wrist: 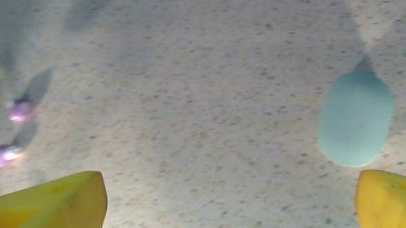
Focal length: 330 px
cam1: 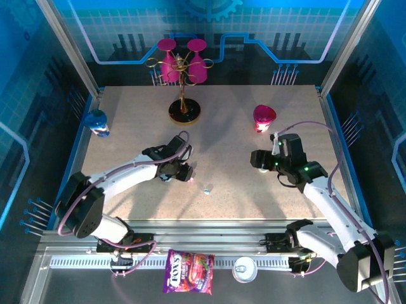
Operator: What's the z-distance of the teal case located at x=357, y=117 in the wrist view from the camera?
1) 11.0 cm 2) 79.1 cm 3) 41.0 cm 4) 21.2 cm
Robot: 4
